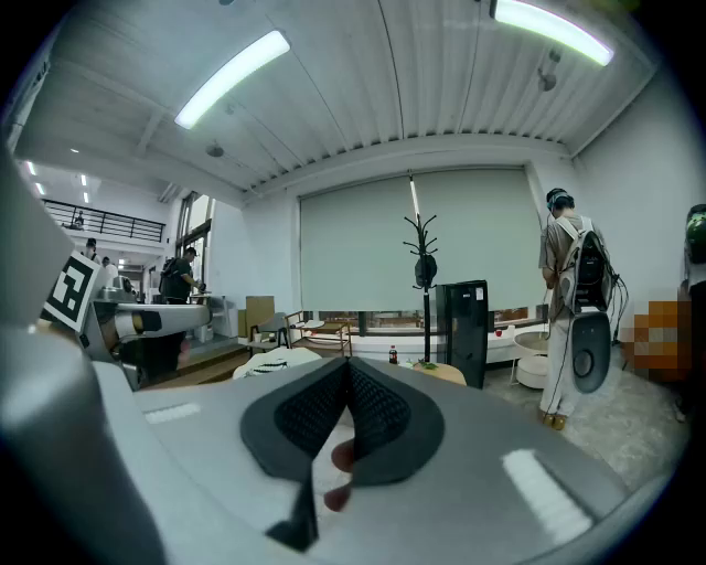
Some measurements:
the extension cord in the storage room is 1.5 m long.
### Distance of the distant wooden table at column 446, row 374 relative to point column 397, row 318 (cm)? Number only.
111

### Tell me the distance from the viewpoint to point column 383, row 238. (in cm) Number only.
200

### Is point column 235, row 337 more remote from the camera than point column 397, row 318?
yep

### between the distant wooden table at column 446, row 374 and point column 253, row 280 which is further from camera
point column 253, row 280

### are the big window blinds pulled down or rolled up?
pulled down

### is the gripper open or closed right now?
slightly open, tips together

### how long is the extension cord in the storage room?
the extension cord is 1.5 m long.

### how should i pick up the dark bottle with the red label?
grip it gently around the middle and keep it upright so it doesn't tip over.

